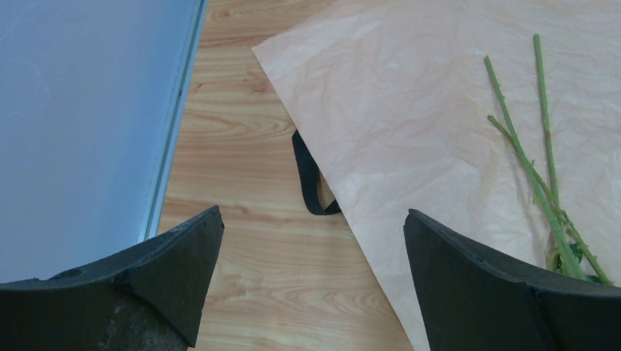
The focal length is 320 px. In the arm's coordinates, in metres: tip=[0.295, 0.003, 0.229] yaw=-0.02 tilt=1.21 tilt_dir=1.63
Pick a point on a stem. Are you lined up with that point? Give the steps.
Stem: pixel (567, 257)
Spot straight below the gripper: (350, 253)
Offset right in the picture: about 0.203 m
Offset up in the picture: about -0.008 m
Picture right, in the arm's axes = (cos(yaw), sin(yaw)) = (cos(-0.02), sin(-0.02)) = (1.000, -0.020)
Picture up, in the arm's axes = (-sin(yaw), cos(yaw)) = (0.020, 1.000)
Move = offset right * picture right + offset up * picture up = 0.203 * (1.000, -0.020) + (-0.008) * (0.020, 1.000) = (0.203, -0.012) m
Target = tip + move = (0.295, 0.003) + (0.203, -0.012) = (0.498, -0.009) m
Distance to move = sqrt(0.203^2 + (-0.012)^2) = 0.203 m
Lined up (within 0.02 m)? 0.203 >= 0.02, so no
